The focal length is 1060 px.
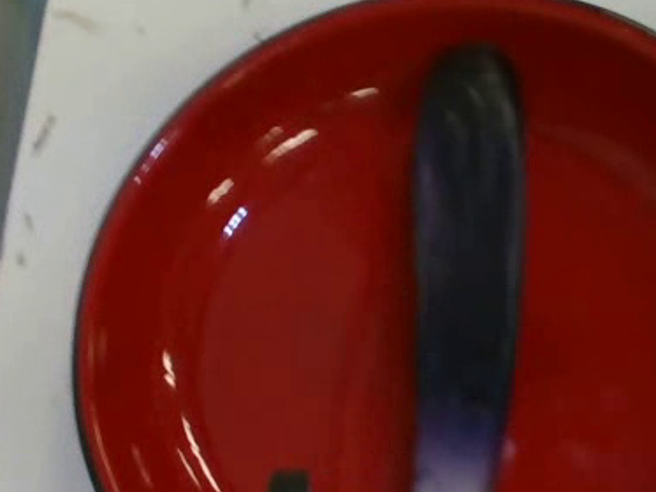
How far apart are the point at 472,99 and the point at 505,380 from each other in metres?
0.10

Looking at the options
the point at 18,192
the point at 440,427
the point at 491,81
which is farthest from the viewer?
the point at 18,192

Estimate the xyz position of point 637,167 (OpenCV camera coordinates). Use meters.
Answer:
(0.108, -0.027, 0.372)

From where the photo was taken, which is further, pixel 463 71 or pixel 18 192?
pixel 18 192

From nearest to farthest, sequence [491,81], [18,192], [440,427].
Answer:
[440,427] → [491,81] → [18,192]

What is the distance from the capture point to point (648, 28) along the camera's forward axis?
14.37 inches

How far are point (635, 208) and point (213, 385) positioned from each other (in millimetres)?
161

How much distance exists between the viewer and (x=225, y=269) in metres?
0.40

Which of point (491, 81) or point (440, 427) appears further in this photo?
point (491, 81)

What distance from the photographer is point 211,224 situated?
0.40 metres

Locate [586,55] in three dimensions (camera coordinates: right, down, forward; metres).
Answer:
(0.089, -0.066, 0.371)

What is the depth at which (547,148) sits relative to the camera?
387 mm

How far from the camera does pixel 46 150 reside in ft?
1.45

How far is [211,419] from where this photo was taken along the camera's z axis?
1.231 feet

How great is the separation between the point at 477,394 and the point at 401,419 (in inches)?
1.83

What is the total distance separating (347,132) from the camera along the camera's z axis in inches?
15.91

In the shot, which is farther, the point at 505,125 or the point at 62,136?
the point at 62,136

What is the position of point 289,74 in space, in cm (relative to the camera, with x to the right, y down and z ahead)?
(-1.4, -6.2, 39.3)

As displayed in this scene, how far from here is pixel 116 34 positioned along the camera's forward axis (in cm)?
45.7

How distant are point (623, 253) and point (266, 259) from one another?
0.13 meters

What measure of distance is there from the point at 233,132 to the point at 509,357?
13.9 cm

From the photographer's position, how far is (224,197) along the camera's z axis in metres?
0.40
